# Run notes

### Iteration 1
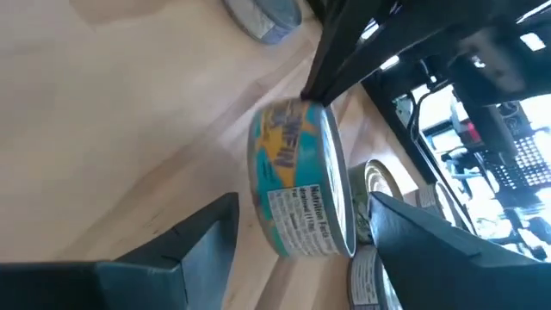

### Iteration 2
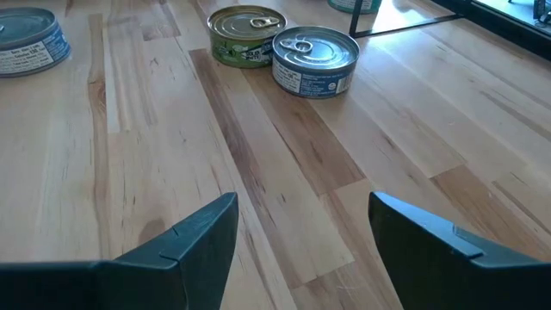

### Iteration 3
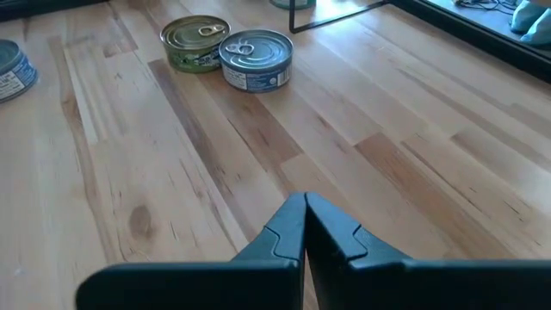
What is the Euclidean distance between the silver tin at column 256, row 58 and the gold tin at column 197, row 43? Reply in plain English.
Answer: It's about 0.078 metres.
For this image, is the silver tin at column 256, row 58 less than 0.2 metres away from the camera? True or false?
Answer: false
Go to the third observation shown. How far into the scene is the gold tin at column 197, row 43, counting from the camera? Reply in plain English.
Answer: 0.333 metres from the camera.
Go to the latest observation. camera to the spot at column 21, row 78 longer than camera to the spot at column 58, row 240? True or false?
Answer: true
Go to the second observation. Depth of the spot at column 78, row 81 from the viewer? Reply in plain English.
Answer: The depth is 0.274 metres.
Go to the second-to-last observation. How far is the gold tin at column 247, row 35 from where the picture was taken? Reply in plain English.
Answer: About 0.286 metres from the camera.
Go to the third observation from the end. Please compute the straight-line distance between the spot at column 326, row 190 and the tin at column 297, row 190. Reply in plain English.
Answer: It's about 0.011 metres.
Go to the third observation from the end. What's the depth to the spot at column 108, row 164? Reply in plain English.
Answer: Looks like 0.136 metres.
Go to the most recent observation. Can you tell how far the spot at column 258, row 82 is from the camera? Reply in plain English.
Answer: Depth: 0.314 metres.
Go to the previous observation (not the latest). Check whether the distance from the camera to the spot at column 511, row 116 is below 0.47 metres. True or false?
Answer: true
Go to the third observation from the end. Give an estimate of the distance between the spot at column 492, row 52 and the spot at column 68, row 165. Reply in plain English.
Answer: My estimate is 0.213 metres.
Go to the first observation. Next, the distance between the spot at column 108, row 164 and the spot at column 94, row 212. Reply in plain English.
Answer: About 0.024 metres.
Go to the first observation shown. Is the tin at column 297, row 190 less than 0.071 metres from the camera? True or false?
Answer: false
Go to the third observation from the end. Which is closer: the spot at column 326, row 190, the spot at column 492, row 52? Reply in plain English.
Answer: Going with the spot at column 326, row 190.
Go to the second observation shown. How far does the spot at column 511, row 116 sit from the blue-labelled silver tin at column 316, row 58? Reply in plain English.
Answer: Approximately 0.198 metres.
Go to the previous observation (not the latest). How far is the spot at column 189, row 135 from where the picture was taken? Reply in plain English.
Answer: The spot at column 189, row 135 sits about 0.232 metres away.
